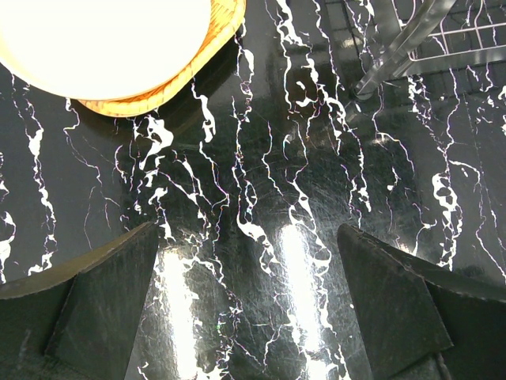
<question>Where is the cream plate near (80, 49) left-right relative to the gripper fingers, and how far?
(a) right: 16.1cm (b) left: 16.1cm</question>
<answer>b</answer>
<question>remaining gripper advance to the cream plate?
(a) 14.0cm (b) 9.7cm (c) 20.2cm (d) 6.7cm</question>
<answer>c</answer>
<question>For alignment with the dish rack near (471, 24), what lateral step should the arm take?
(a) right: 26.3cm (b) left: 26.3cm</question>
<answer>a</answer>
